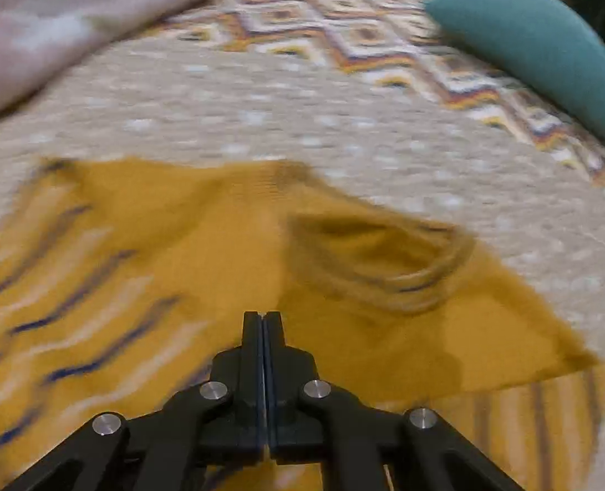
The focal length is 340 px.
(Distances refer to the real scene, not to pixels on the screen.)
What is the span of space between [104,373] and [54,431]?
4.7 centimetres

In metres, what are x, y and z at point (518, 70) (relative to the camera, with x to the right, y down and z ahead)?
(0.333, -0.249, 0.382)

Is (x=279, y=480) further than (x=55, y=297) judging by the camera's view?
No

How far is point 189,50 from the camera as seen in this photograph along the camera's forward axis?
0.315 m

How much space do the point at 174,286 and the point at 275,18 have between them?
0.398 m

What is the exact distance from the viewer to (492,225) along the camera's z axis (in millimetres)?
242

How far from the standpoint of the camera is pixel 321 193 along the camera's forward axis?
0.737 ft

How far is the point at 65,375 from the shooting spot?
0.140 metres

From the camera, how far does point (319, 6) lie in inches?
17.20

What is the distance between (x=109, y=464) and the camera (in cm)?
4.8

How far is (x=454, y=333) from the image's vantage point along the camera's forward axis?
187 mm

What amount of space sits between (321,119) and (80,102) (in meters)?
0.231

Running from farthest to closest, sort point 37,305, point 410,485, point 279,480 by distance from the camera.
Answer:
1. point 37,305
2. point 279,480
3. point 410,485

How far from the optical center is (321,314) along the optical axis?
7.18 inches

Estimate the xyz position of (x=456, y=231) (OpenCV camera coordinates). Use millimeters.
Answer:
(104, -8, 212)

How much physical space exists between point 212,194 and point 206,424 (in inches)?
6.33

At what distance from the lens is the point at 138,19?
32.4 centimetres

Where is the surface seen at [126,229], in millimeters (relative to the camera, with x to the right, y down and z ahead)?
(-105, -9, 185)

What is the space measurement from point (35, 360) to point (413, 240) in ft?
0.794

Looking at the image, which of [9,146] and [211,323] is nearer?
[211,323]

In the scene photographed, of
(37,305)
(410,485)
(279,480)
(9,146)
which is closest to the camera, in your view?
(410,485)

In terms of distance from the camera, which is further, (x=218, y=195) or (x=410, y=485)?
(x=218, y=195)

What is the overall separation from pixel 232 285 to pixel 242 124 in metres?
0.142
